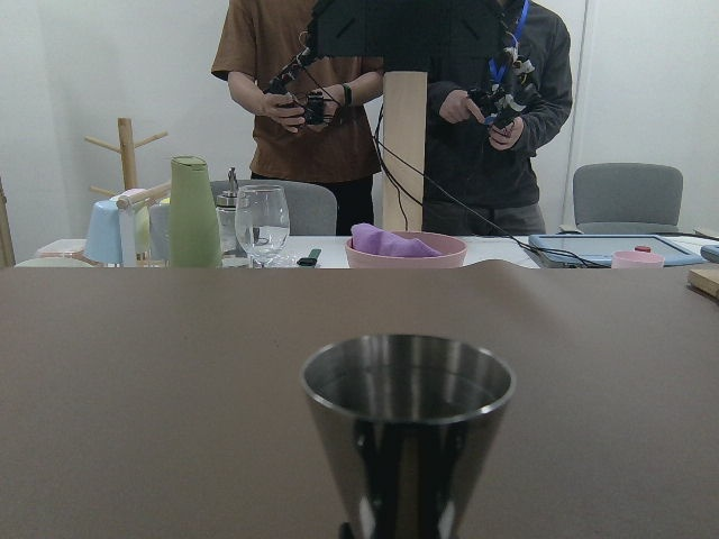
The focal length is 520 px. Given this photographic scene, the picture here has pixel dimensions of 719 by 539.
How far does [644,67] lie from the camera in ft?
8.022

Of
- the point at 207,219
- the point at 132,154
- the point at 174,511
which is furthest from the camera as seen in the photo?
the point at 132,154

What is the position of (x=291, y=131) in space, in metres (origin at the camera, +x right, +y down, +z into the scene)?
(-0.204, -0.419, 1.553)

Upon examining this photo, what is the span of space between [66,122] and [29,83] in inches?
8.54

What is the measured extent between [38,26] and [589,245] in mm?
2425

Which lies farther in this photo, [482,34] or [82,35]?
[82,35]

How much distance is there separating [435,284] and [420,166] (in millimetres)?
689

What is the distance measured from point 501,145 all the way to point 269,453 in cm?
131.8

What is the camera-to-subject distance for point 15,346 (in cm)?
42.9

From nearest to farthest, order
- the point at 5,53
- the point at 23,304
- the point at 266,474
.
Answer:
the point at 266,474, the point at 23,304, the point at 5,53

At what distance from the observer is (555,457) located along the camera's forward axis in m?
0.294

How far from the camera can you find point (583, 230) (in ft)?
7.172

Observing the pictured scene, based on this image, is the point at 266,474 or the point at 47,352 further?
the point at 47,352

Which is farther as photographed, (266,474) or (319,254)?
(319,254)

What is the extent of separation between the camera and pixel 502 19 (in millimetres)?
1157

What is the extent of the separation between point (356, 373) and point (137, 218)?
69.9 cm

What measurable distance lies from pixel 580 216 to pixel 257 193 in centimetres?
185.9

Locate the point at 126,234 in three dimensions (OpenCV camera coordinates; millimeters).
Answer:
(-343, -57, 766)

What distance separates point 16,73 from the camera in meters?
2.297

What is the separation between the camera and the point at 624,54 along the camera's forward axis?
95.26 inches

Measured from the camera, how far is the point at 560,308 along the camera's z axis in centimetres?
53.0

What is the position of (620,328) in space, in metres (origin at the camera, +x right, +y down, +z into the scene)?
(0.239, 0.051, 0.478)

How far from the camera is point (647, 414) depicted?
33.7 centimetres
